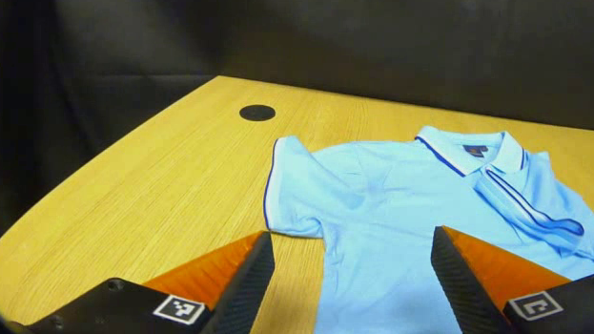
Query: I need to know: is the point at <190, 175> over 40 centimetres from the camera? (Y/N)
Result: N
